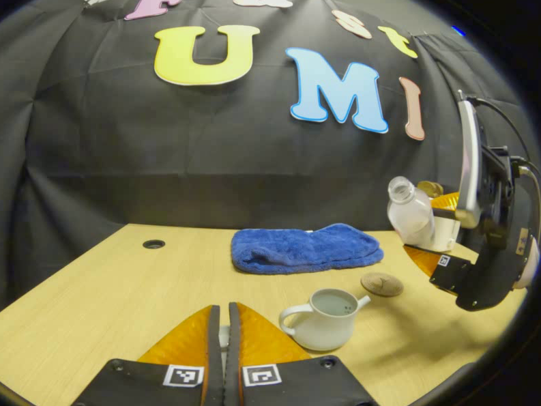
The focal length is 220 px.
Q: What's nearer the camera in this picture, the point at x=59, y=312 or the point at x=212, y=70?
A: The point at x=59, y=312
Q: I want to know how far the point at x=202, y=91 is from the camera. Give it in centimetres.
A: Approx. 54.9 cm
Q: Distance, the point at x=202, y=91 to the point at x=212, y=70, in centimetres?
A: Approx. 8.7 cm
Q: Depth-wise, which is further back, the point at x=298, y=63 or the point at x=394, y=269?
A: The point at x=298, y=63
Q: What's the camera's distance to the point at x=184, y=230, in centimetres?
A: Approx. 60.1 cm
Q: Estimate depth: the point at x=329, y=102. Give it in centimetres.
A: Approx. 64.8 cm
Q: Find the distance between the point at x=394, y=269 and the point at x=59, y=312. Give it in centimetres.
A: Approx. 66.2 cm
